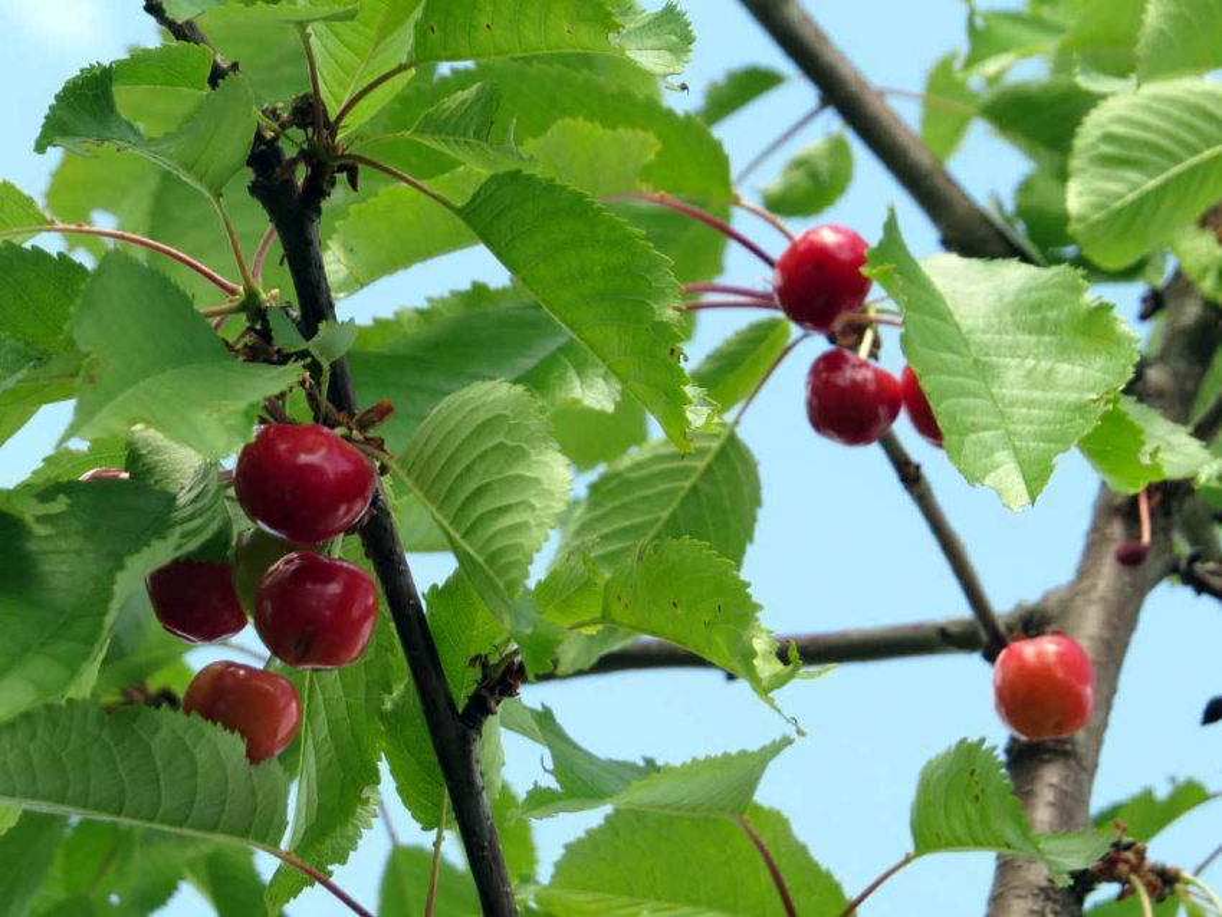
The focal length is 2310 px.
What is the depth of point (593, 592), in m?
0.35
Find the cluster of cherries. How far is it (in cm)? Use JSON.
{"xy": [276, 582], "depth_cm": 33.6}
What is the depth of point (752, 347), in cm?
53.2
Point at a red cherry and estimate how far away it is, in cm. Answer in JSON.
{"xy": [302, 482], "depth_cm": 31.8}
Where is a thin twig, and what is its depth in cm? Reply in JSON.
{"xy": [948, 542], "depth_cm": 55.4}
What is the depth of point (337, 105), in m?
0.36
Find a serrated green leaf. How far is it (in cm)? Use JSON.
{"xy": [1005, 358], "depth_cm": 39.4}
